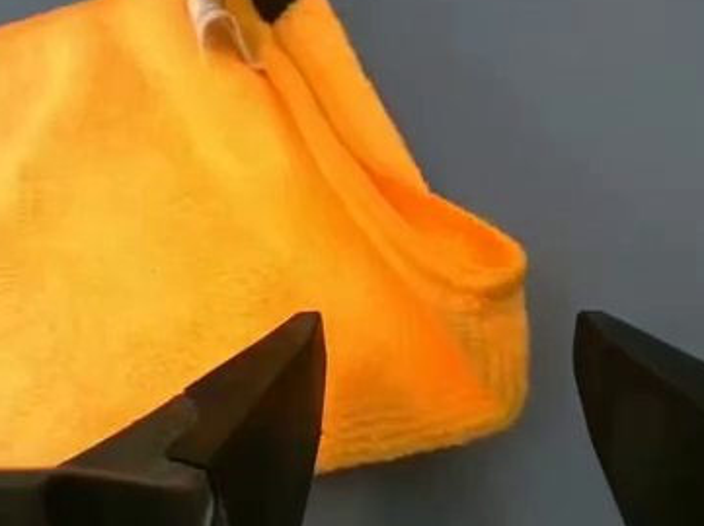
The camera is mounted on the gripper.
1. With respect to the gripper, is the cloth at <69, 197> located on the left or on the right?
left
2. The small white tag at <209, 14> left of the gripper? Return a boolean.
true
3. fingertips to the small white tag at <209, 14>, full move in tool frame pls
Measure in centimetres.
Move 5.9 centimetres left, 5.3 centimetres up and 8.4 centimetres forward.
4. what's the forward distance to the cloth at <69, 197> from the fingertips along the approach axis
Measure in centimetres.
Close to 5.8 centimetres.
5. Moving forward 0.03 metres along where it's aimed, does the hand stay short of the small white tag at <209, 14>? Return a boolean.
true
